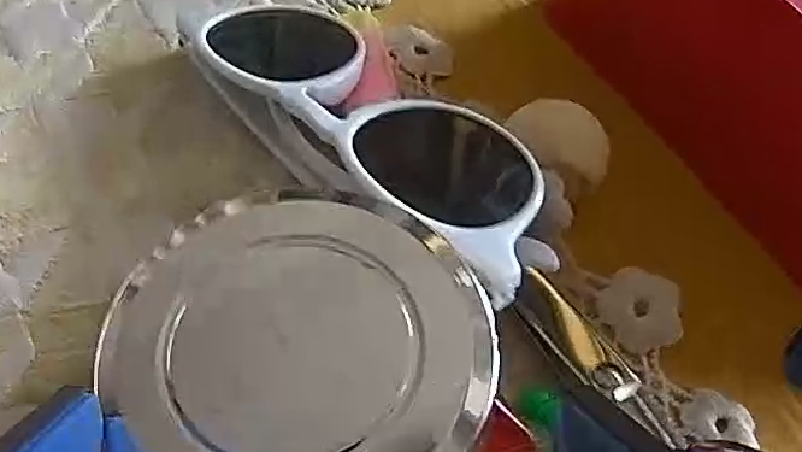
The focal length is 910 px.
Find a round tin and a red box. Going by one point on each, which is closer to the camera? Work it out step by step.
Round tin: at (295, 346), depth ≈ 16.1 cm
Red box: at (797, 130), depth ≈ 21.9 cm
Compare the depths: 16.1 < 21.9
Closer: round tin
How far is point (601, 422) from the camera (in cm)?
12.0
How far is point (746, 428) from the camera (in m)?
0.195
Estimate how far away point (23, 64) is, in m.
0.249
